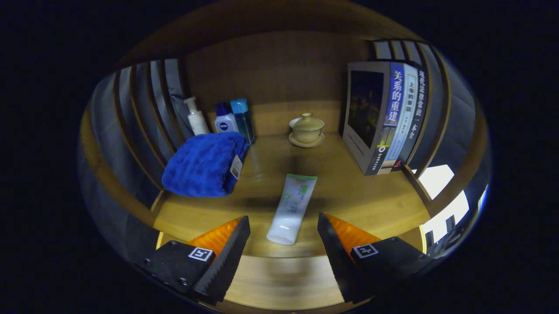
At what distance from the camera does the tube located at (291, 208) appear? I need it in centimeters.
21.2
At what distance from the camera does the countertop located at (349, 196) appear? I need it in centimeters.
22.7
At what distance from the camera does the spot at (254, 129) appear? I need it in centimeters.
41.4
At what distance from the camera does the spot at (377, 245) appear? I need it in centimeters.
6.3
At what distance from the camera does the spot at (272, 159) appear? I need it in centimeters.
33.0
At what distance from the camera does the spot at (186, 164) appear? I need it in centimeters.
24.3
